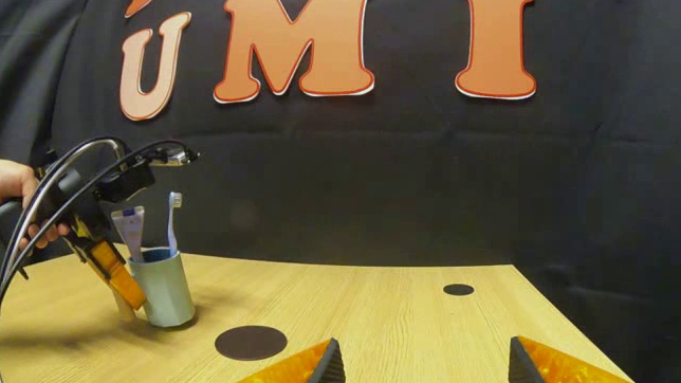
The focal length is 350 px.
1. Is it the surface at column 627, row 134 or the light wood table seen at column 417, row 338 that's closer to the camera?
the light wood table seen at column 417, row 338
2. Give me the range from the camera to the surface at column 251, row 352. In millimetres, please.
343 mm
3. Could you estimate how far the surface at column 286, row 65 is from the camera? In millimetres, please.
648 mm
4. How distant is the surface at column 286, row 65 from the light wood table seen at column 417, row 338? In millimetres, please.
602 mm
